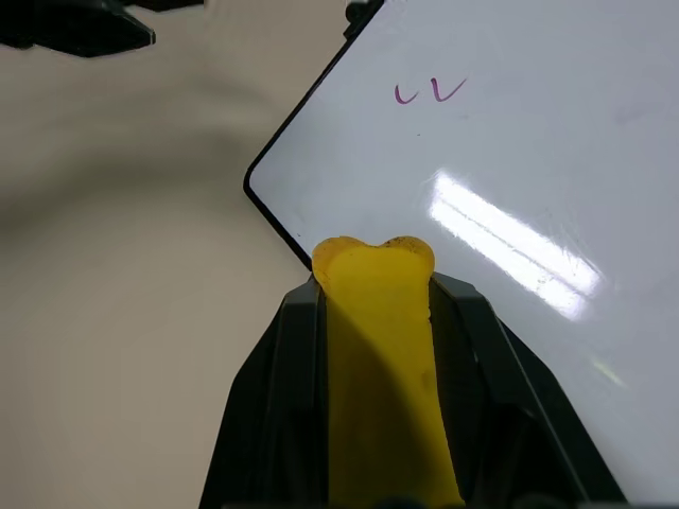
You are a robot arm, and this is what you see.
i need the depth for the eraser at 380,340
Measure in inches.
4 inches
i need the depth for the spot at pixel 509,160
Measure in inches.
6 inches
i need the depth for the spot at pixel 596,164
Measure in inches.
6 inches
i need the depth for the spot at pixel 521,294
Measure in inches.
6 inches
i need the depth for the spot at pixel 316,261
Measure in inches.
4 inches
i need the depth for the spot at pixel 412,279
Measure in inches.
4 inches
